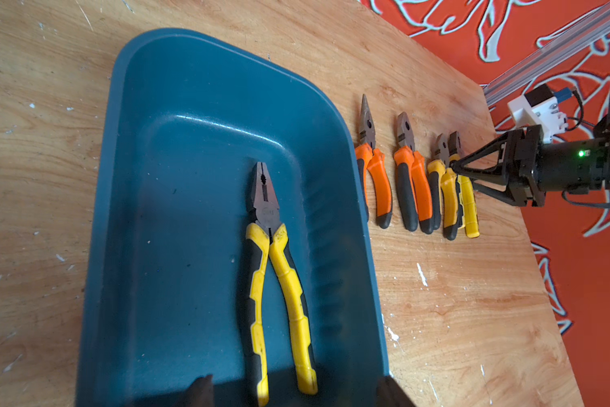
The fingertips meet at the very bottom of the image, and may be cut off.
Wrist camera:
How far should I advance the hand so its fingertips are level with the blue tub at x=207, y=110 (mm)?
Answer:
175
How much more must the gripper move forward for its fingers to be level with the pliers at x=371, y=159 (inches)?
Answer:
10.1
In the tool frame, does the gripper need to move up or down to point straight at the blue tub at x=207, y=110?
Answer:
up
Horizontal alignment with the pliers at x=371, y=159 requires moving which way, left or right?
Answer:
right
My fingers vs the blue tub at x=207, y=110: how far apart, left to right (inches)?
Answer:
left 2.6
